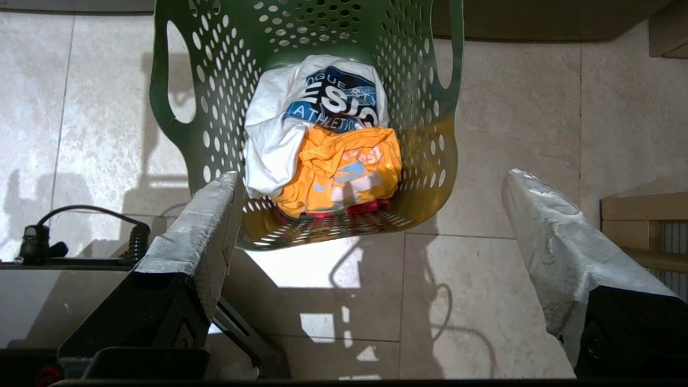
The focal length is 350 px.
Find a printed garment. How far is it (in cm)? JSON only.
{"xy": [347, 176], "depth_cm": 51.2}
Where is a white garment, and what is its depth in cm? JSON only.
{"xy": [323, 92], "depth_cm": 48.8}
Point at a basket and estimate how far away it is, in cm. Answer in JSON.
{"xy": [251, 36], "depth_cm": 55.6}
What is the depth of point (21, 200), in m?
0.644
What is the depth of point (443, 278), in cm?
64.7
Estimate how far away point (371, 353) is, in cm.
64.1
